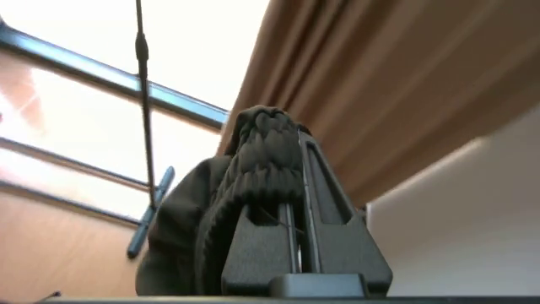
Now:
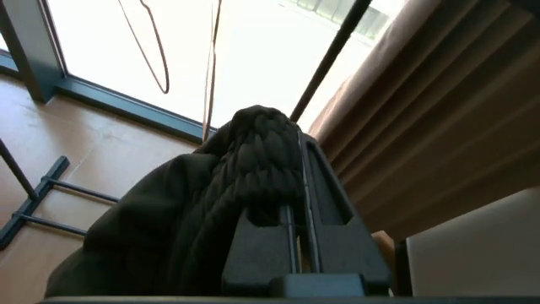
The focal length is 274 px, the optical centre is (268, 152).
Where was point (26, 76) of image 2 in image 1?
out of view
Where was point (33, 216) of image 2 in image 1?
out of view
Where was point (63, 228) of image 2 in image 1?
out of view
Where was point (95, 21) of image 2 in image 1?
out of view
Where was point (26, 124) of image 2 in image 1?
out of view
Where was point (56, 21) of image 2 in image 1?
out of view
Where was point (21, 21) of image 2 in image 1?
out of view
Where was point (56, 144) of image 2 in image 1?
out of view
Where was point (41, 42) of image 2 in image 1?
out of view
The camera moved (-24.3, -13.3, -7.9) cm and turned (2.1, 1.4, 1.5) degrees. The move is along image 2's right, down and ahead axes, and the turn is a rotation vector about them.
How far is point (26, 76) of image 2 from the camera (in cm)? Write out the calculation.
Match in image 1: out of view, so can't triangulate
Depth by eye ≈ 120.1 cm
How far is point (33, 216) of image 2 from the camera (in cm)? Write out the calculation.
Match in image 1: out of view, so can't triangulate
Depth by eye ≈ 103.7 cm
